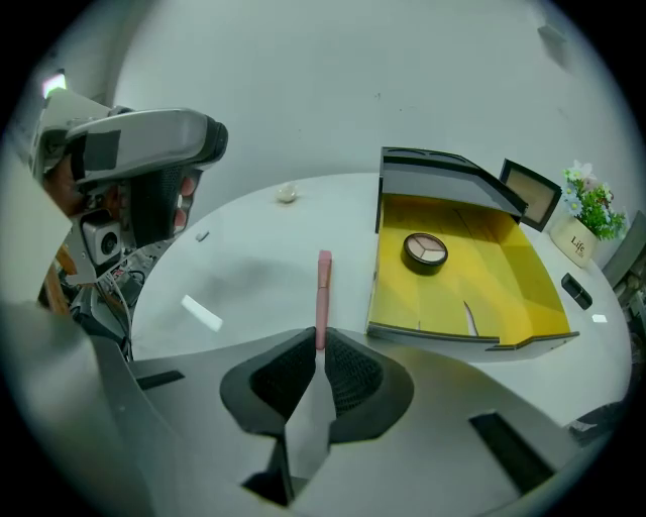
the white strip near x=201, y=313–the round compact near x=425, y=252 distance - 10.6in
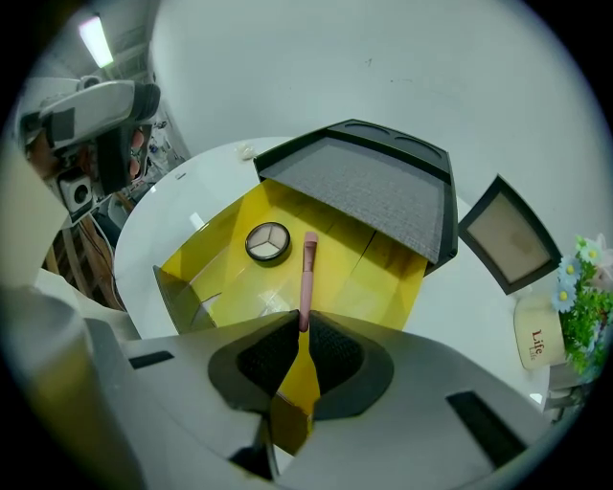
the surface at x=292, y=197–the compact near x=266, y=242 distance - 3.6in
